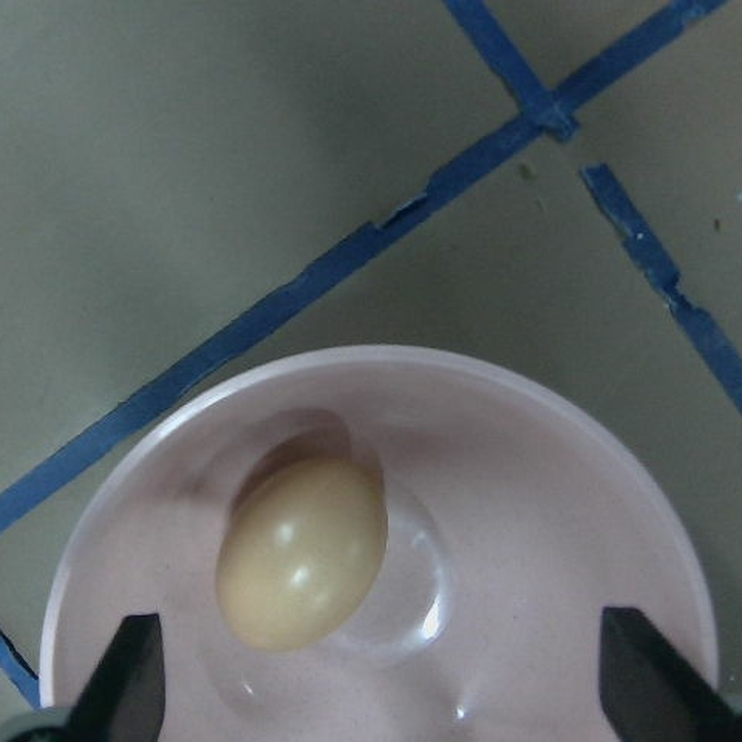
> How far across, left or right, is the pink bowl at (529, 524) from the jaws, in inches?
right 1.8
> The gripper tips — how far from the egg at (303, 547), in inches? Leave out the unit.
1.4
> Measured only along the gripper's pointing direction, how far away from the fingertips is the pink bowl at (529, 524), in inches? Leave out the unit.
1.7
